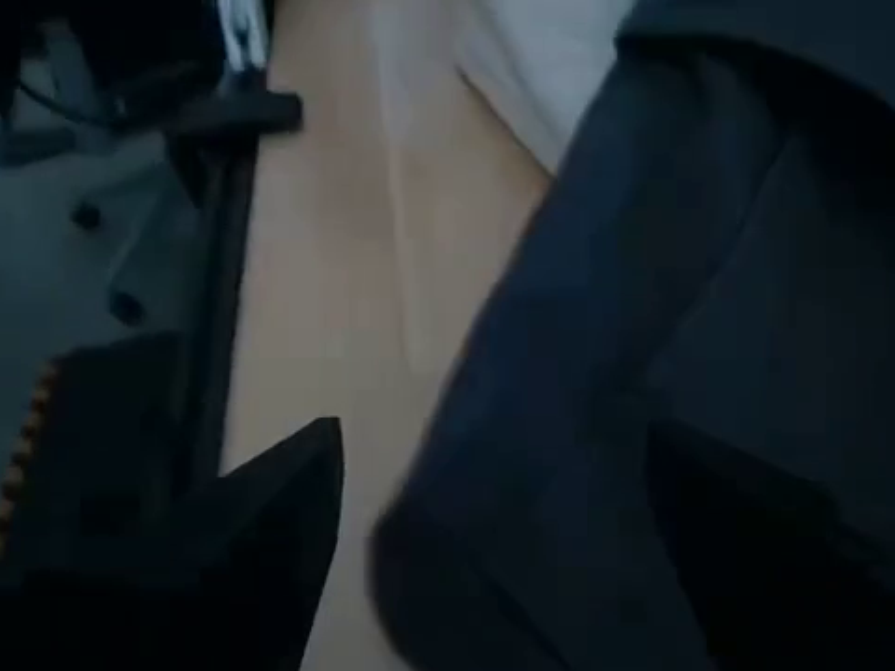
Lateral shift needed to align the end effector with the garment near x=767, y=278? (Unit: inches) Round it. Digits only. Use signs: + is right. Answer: +4
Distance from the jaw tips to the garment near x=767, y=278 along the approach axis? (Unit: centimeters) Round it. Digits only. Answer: 9
